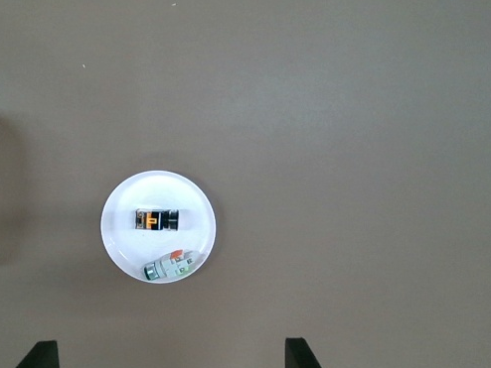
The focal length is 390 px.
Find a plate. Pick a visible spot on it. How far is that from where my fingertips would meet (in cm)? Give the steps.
Where the fingertips would meet: pixel (171, 346), depth: about 16.4 cm
Plate: pixel (131, 247), depth: about 63.7 cm
Ahead = object depth - fingertip depth = 63.7 - 16.4 = 47.3 cm
Right of the fingertips: about -9.7 cm
Down from the fingertips: about 0.7 cm
Straight-line distance = sqrt(ahead^2 + right^2 + down^2) = sqrt(47.3^2 + (-9.7)^2 + 0.7^2) = 48.3 cm
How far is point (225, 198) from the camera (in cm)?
62.5
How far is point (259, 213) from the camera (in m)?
0.63
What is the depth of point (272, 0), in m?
0.58
